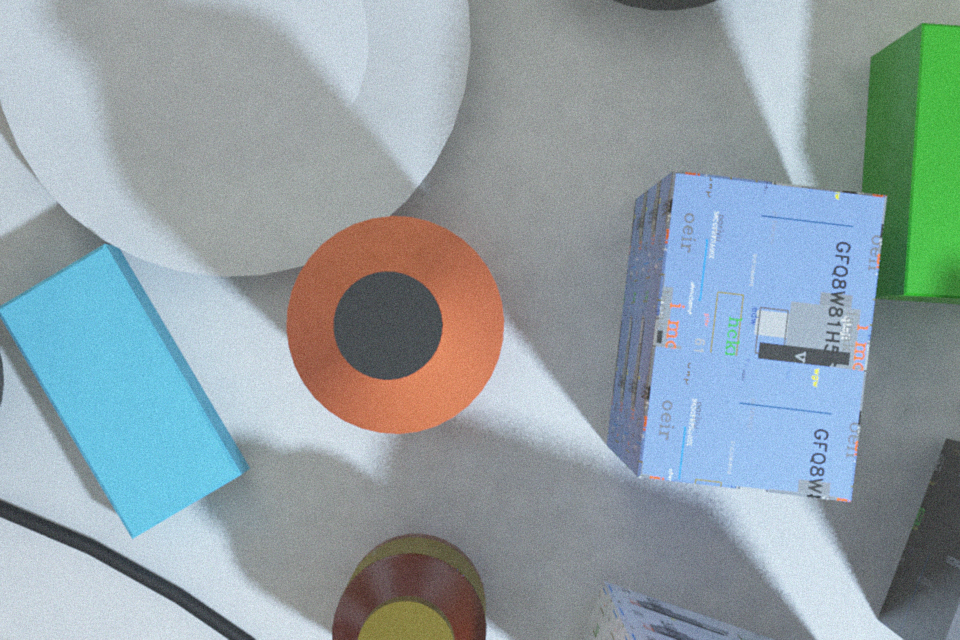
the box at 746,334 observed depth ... 0.631 m
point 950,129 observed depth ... 0.694 m
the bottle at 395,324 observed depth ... 0.607 m
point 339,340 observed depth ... 0.607 m
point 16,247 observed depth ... 0.787 m
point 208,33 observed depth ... 0.783 m
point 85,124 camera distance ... 0.777 m
